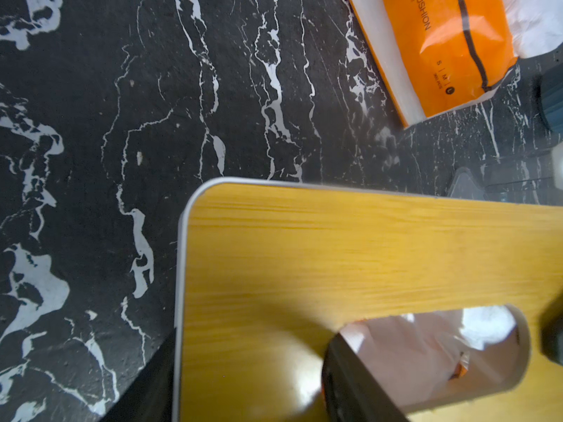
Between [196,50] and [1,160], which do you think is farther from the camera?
[196,50]

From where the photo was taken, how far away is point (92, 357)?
12.7 centimetres

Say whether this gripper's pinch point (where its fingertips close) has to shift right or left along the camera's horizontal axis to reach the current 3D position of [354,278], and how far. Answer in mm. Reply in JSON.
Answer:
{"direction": "right", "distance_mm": 37}

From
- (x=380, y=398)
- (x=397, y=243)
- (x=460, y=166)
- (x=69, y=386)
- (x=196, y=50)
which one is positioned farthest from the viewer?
(x=460, y=166)

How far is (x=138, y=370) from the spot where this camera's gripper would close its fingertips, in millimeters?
100

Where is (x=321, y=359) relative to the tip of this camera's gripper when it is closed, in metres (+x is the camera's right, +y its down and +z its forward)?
(0.024, 0.001, -0.009)

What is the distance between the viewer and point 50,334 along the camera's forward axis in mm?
118

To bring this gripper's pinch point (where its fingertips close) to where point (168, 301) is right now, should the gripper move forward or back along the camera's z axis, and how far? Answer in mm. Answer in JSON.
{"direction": "forward", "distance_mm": 53}

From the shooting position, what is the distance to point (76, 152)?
0.412 ft

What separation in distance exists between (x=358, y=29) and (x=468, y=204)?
0.212m

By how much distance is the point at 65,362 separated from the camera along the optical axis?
121mm

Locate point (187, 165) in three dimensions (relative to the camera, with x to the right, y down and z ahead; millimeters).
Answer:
(-66, -30, 157)

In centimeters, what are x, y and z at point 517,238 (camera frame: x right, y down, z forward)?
(11.5, 1.2, 13.0)

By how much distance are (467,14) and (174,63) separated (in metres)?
0.231

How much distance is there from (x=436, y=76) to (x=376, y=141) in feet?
0.218

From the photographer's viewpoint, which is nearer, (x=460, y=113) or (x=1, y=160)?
(x=1, y=160)

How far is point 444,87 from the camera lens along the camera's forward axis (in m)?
0.222

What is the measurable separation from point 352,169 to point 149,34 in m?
0.192

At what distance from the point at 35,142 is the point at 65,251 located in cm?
6.0

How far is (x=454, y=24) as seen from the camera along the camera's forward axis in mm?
204

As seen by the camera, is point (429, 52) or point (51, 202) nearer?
point (51, 202)

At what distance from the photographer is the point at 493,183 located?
0.366 metres

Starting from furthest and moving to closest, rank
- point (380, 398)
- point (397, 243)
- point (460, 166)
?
point (460, 166) → point (397, 243) → point (380, 398)

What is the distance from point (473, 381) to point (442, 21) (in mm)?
238

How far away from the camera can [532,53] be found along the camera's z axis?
8.72 inches

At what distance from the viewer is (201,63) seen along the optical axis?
16.4 cm

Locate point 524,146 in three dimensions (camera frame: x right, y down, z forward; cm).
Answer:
(38.4, -9.7, 42.0)
